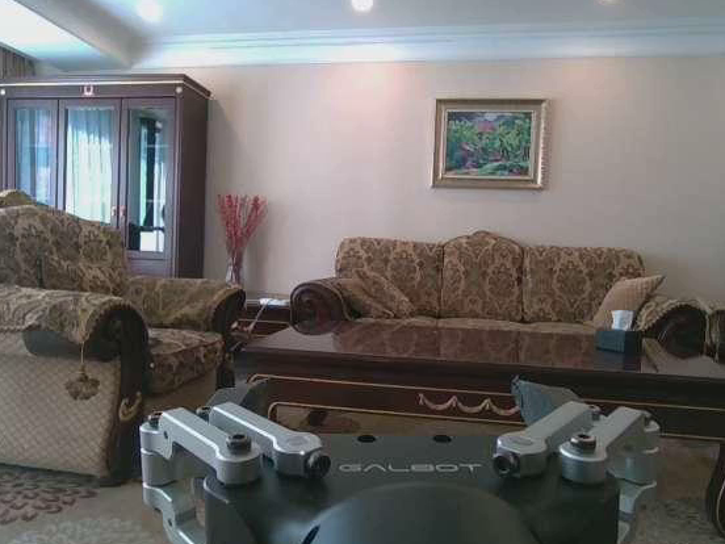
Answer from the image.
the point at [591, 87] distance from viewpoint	11.8 ft
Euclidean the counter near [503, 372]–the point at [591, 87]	9.1 ft
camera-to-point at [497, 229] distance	12.2 ft
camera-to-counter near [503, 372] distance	5.4 ft
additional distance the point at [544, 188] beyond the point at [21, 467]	5.8 ft
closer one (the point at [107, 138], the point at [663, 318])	The point at [663, 318]
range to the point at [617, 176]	11.7 ft
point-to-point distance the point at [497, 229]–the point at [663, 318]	4.4 ft
